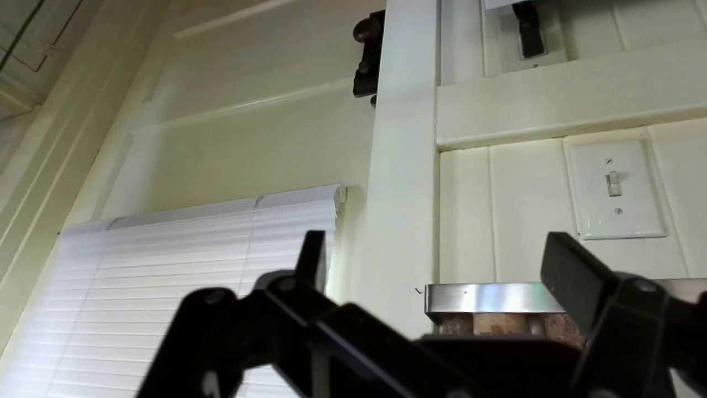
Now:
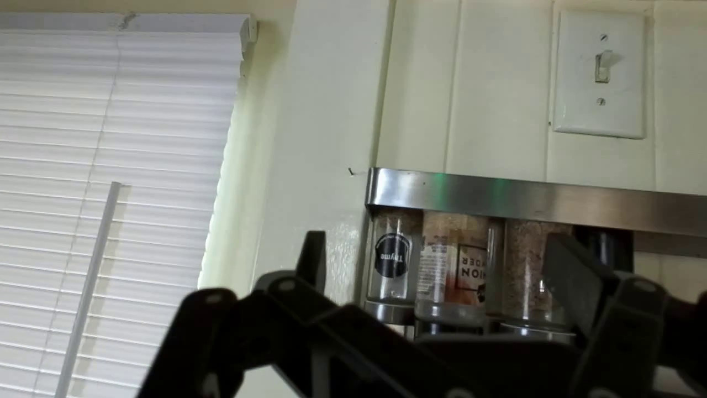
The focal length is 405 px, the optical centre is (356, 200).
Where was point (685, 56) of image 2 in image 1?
[687, 164]
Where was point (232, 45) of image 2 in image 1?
[329, 207]
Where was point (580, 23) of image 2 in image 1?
[587, 154]
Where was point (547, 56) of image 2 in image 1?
[566, 182]
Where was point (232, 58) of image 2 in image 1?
[329, 216]
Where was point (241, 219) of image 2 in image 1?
hidden
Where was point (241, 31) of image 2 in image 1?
[334, 196]
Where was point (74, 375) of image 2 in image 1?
out of view
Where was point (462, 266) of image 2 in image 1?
hidden
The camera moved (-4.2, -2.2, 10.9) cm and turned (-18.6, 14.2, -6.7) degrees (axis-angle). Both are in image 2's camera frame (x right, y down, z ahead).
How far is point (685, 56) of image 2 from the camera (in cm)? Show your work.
Same point in image 1: (687, 164)
Lens distortion: small
Corrected for the turn = (687, 164) rotated by (18.6, -14.2, 6.7) degrees = (569, 71)
Disparity in x = 569 - 685 = -116 px
Pixels from centre = 569 - 356 = 213 px
Depth = (focal length * move right - pixels from centre * move ahead) / disparity = (405 * (-4.2) - 213 * 10.9) / (-116) = (-1701 - 2321.7) / (-116) = -4022.7 / (-116) = 34.7 cm
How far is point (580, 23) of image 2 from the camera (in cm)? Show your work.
Same point in image 1: (587, 154)
Lens distortion: small
Corrected for the turn = (587, 154) rotated by (18.6, -14.2, 6.7) degrees = (491, 45)
Disparity in x = 491 - 580 = -89 px
Pixels from centre = 491 - 356 = 135 px
Depth = (focal length * move right - pixels from centre * move ahead) / disparity = (405 * (-4.2) - 135 * 10.9) / (-89) = (-1701 - 1471.5) / (-89) = -3172.5 / (-89) = 35.6 cm
